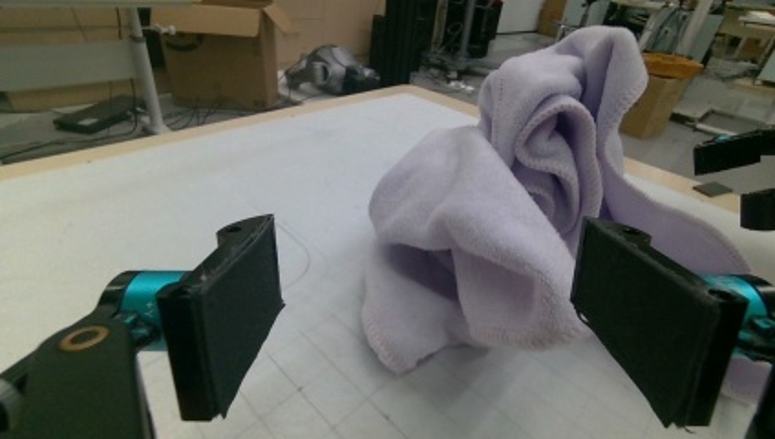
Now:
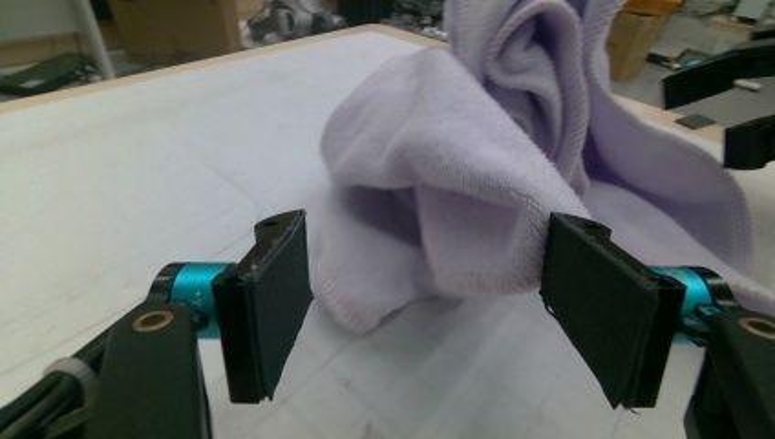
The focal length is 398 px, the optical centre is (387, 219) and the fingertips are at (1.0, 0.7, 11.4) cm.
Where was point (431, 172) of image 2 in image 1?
[465, 241]
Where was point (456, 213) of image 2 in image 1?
[485, 275]
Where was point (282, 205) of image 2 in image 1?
[329, 253]
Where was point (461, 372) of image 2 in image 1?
[487, 414]
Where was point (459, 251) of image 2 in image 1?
[488, 308]
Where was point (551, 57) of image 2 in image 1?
[570, 146]
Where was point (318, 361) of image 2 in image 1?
[361, 395]
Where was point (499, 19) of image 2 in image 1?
[527, 114]
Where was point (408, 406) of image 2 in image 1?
out of view
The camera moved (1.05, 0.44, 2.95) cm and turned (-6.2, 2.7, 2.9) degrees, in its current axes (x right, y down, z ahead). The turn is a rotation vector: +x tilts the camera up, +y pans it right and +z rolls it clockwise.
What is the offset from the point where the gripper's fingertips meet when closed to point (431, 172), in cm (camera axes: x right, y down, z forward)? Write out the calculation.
Match in image 1: (465, 241)
Lens distortion: small
With the camera's turn undone = (465, 241) rotated by (6.2, -2.7, -2.9) degrees = (446, 194)
Parallax in y = 194 − 172 = 22 px
Pixels from centre = 194 − 219 = -25 px
Depth = (focal length × move down − pixels from centre × move ahead) ÷ parallax = (398 × 0.44 − (-25) × 2.95) ÷ 22 = (175.12 − (-73.75)) ÷ 22 = 248.87 ÷ 22 = 11.3 cm
Right of the camera = (x − centre x) × depth ÷ focal length = (431 − 387) × 11.3 ÷ 398 = 1.2 cm
Down from the camera = (y − centre y) × depth ÷ focal length = (172 − 219) × 11.3 ÷ 398 = -1.3 cm
Offset = (right, down, depth) − fingertips = (1.2, -1.3, 11.3) − (1.0, 0.7, 11.4) = (0.2, -2.0, -0.1) cm
Would the fingertips close on that exact spot? no
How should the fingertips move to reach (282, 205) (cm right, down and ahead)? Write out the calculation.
Match in image 1: (329, 253)
Lens distortion: small
With the camera's turn undone = (329, 253) rotated by (6.2, -2.7, -2.9) degrees = (311, 213)
Parallax in x = 311 − 282 = 29 px
Pixels from centre = 311 − 387 = -76 px
Depth = (focal length × move right − pixels from centre × move ahead) ÷ parallax = (398 × 1.05 − (-76) × 2.95) ÷ 29 = (417.9 − (-224.2)) ÷ 29 = 642.1 ÷ 29 = 22.1 cm
Right of the camera = (x − centre x) × depth ÷ focal length = (282 − 387) × 22.1 ÷ 398 = -5.8 cm
Down from the camera = (y − centre y) × depth ÷ focal length = (205 − 219) × 22.1 ÷ 398 = -0.8 cm
Offset = (right, down, depth) − fingertips = (-5.8, -0.8, 22.1) − (1.0, 0.7, 11.4) = (-6.8, -1.5, 10.7) cm
Would the fingertips close on that exact spot? no
